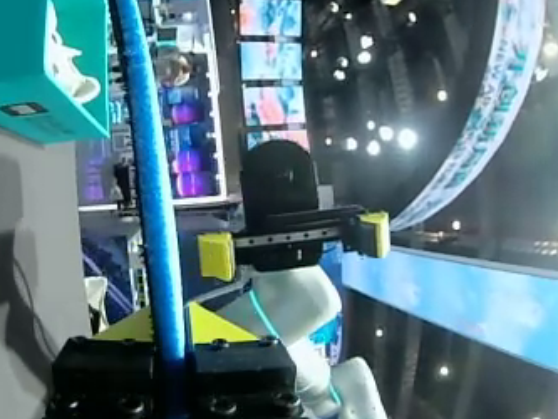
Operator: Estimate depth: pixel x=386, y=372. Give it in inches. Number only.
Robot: 216.1
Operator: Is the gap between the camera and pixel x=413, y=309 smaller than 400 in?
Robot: Yes.
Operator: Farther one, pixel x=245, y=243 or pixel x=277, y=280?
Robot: pixel x=277, y=280
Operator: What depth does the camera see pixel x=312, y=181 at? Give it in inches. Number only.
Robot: 12.1
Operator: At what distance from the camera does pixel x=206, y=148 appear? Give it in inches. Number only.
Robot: 238.5
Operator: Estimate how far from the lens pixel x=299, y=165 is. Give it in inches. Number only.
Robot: 12.0
